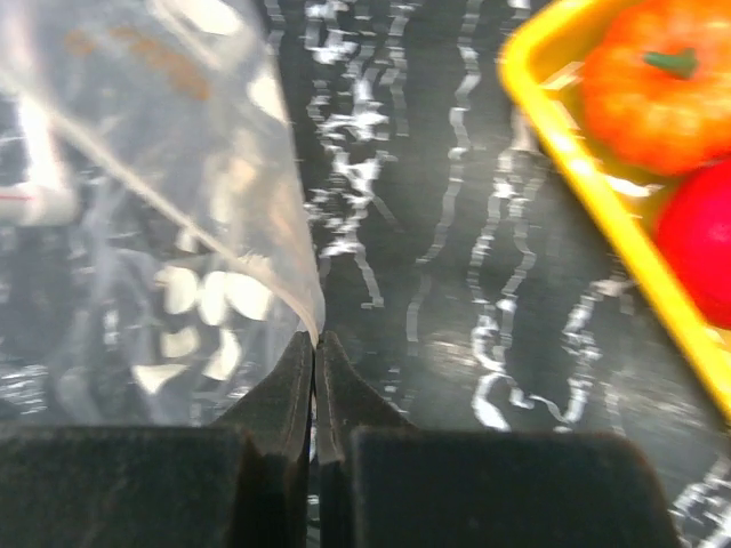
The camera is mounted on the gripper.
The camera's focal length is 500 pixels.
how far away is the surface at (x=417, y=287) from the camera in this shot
roughly 32 cm

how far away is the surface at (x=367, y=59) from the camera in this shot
roughly 32 cm

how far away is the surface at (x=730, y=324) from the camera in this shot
roughly 23 cm

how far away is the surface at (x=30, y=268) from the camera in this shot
roughly 41 cm

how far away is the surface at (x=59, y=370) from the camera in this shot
roughly 42 cm

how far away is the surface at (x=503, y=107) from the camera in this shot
roughly 30 cm

